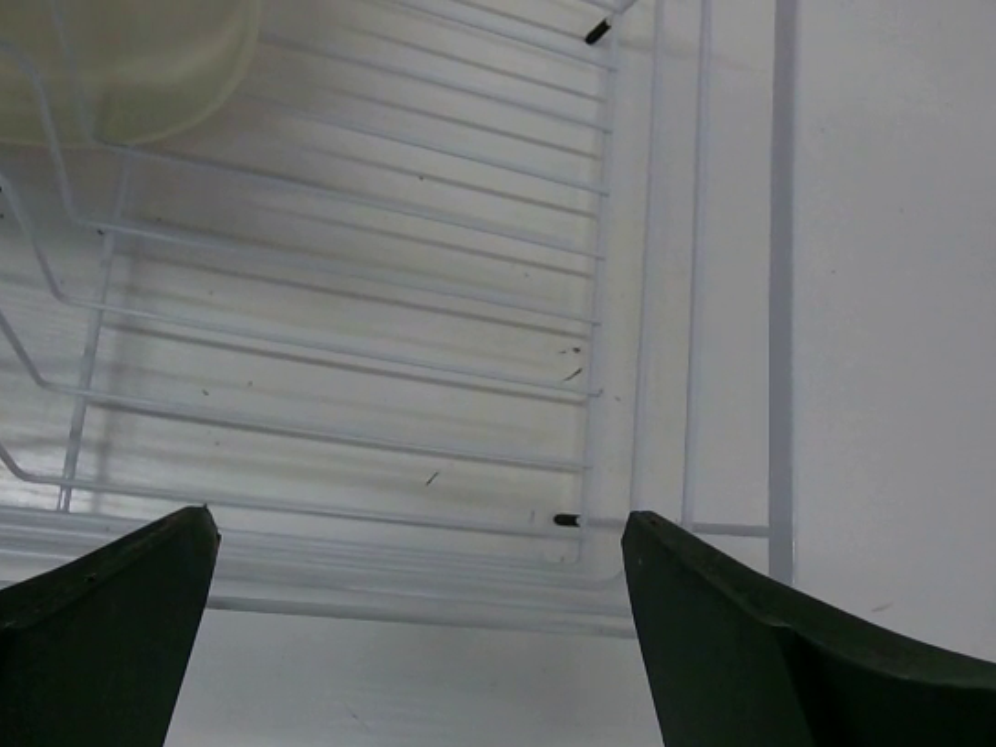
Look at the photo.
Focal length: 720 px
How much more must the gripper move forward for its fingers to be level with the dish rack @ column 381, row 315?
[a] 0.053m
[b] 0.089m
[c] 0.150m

c

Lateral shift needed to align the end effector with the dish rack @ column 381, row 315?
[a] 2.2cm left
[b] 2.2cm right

a

